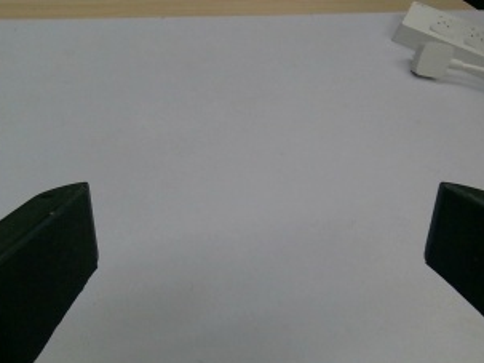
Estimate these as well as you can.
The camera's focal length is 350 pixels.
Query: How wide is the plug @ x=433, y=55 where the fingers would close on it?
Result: Around 41 mm
